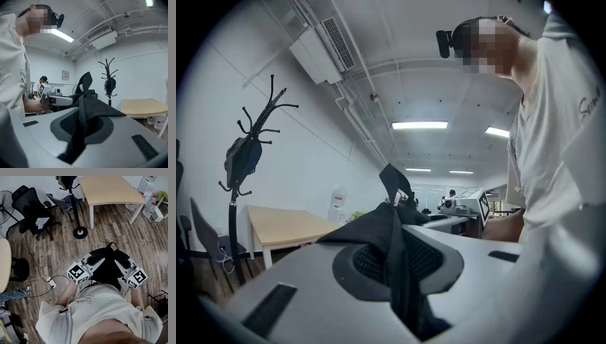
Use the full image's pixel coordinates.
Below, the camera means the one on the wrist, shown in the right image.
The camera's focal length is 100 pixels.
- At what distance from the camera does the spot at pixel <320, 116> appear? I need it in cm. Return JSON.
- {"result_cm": 159}
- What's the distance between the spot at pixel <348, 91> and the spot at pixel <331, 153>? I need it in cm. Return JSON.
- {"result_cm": 134}
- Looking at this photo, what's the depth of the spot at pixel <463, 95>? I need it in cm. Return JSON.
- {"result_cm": 182}
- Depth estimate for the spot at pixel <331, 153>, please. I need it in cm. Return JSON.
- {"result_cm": 206}
